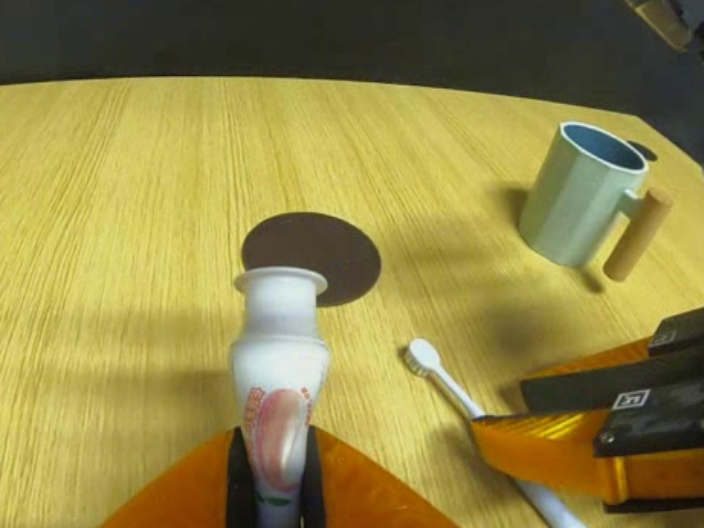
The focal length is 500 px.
distant one of the point at column 86, row 286, the point at column 381, row 507 - The point at column 86, row 286.
the white squeezable toothpaste tube located at column 277, row 362 z-depth - 13.2 cm.
the point at column 335, row 66 camera depth - 55.8 cm.
closer: the point at column 167, row 133 or the point at column 338, row 125 - The point at column 167, row 133.
